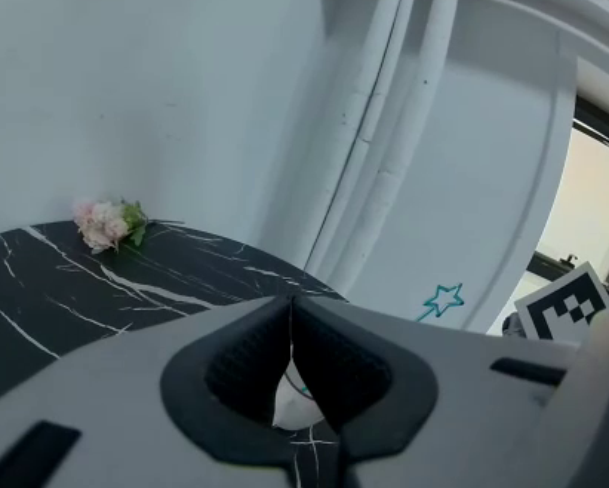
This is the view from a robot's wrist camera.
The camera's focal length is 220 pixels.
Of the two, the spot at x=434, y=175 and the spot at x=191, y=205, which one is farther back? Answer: I'd go with the spot at x=434, y=175.
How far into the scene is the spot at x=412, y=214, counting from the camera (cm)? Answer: 90.5 cm.
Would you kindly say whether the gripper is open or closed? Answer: Closed, or nearly so
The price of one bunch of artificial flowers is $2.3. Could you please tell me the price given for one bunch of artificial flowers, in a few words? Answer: $2.3 per bunch
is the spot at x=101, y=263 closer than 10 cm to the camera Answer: no
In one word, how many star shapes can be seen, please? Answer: One
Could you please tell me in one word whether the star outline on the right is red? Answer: Teal
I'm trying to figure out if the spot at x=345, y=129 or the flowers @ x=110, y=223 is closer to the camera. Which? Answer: The flowers @ x=110, y=223 is the nearer one.
